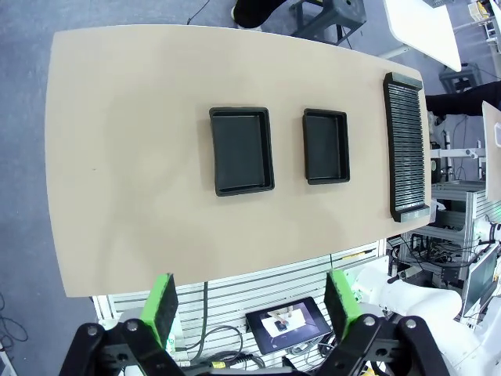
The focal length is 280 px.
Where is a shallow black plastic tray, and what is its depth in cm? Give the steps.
Pixel: (240, 128)
Endpoints: (214, 152), (270, 147)
Apparent span = √((270 − 214)² + (152 − 147)²) = 56 px
True span ≈ 12.7 cm
Depth = focal length × true span ÷ apparent span = 280 × 12.7 ÷ 56 = 63.5 cm
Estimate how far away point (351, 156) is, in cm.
76.1
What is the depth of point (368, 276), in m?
0.937
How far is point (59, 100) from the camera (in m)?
0.474
